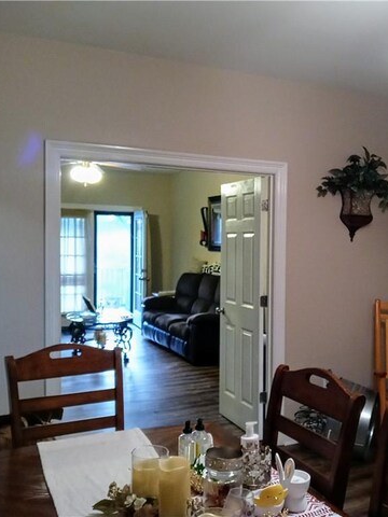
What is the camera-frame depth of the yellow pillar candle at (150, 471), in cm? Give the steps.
Opposite edges: (152, 444), (139, 496)
Real size across the view ~ 13.5 cm
Size in the image = sqrt((152 - 139)**2 + (496 - 444)**2) = 54 px
Focal length ~ 490 px
Distance from the camera = focal length * real size / size in the image = 490 * 13.5 / 54 = 122.5 cm
